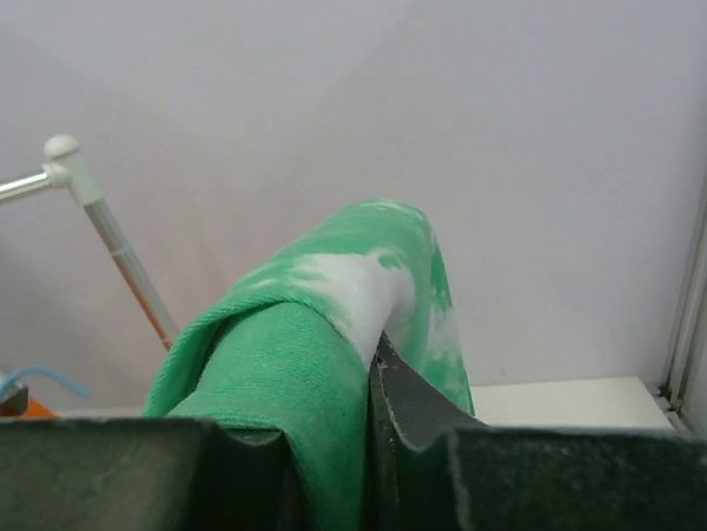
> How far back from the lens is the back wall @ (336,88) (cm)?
Approximately 55.7 cm.
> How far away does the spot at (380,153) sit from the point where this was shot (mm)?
Approximately 591 mm.
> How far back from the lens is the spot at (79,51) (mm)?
Approximately 560 mm.
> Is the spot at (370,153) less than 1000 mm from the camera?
Yes.
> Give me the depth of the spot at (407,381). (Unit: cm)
Approximately 9.4 cm.
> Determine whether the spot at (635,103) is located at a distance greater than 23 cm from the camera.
Yes.
